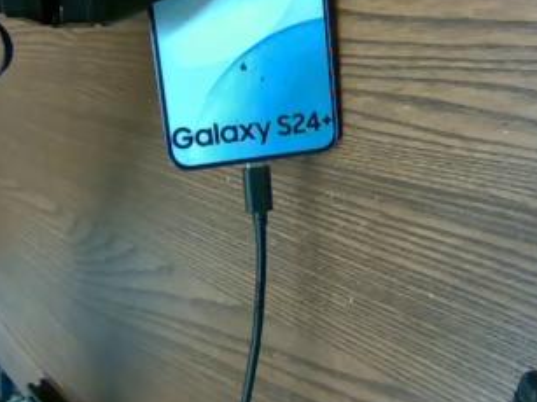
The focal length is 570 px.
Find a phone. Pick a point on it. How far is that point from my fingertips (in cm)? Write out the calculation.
Where the fingertips would meet: at (238, 399), depth: about 9.5 cm
Phone: at (242, 28), depth: about 24.6 cm
Ahead = object depth - fingertip depth = 24.6 - 9.5 = 15.1 cm
Right of the fingertips: about 0.1 cm
Down from the fingertips: about -10.5 cm
Distance = sqrt(ahead^2 + right^2 + down^2) = sqrt(15.1^2 + 0.1^2 + (-10.5)^2) = 18.4 cm
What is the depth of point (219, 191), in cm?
32.6
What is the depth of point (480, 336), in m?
0.22
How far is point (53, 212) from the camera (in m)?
0.52
